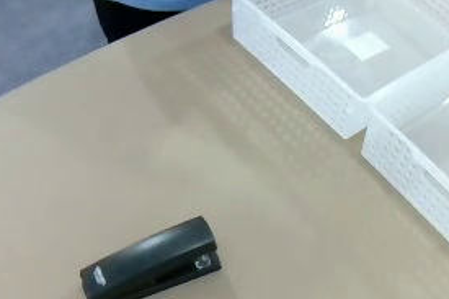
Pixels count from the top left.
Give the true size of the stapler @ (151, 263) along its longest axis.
around 0.114 m
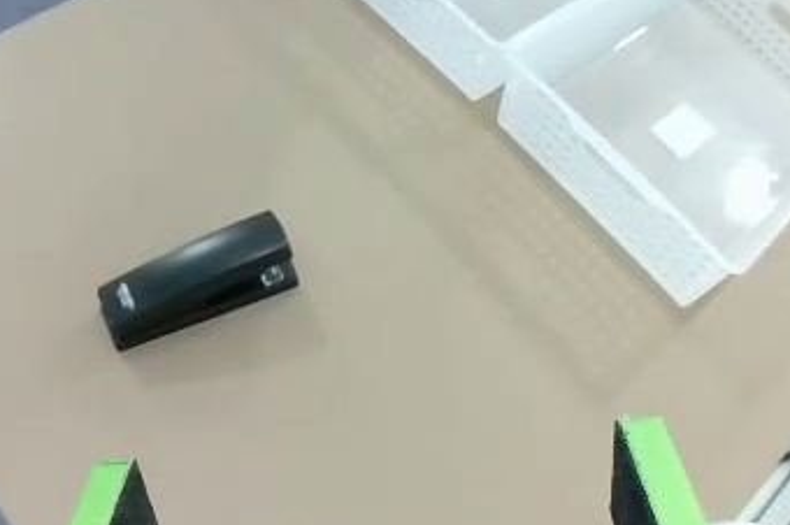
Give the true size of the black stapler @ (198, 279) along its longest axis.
around 0.114 m
